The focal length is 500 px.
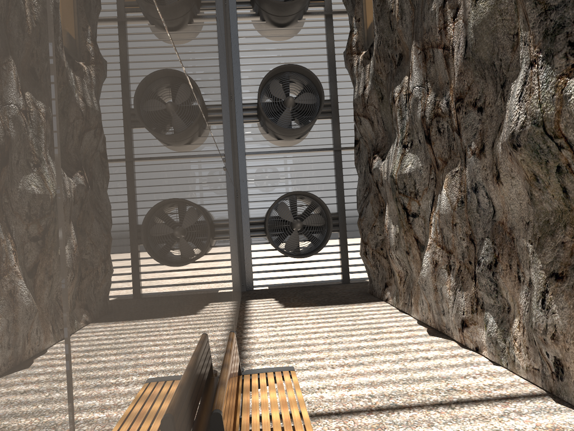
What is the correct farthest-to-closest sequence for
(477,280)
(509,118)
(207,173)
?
(477,280) → (509,118) → (207,173)

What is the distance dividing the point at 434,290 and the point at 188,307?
5070mm

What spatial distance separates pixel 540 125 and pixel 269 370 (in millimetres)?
2950

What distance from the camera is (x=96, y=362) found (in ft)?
3.26

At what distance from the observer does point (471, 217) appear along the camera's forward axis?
581 centimetres

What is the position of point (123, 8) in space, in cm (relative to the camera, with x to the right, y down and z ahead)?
(-46, -58, 141)

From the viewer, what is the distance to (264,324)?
27.4 feet

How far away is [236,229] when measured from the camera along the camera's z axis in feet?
33.8

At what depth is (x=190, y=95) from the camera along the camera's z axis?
3.07 meters

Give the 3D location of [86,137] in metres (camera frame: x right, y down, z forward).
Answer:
(-0.41, -0.16, 1.01)

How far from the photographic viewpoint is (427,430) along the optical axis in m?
3.78

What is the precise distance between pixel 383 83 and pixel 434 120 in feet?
8.70

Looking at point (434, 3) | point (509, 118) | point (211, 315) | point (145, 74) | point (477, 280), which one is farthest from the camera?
point (434, 3)

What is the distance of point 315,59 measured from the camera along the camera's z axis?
44.1ft

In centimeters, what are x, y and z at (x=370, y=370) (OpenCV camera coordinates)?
(90, 168, 539)

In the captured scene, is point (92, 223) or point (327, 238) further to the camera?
point (327, 238)

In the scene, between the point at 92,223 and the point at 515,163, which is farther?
the point at 515,163

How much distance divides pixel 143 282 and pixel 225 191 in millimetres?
5320

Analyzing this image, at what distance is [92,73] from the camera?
3.56 feet

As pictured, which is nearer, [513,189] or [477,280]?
[513,189]

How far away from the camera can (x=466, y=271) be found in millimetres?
6132

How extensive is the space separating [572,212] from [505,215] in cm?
105

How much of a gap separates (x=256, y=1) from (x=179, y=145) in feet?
36.9
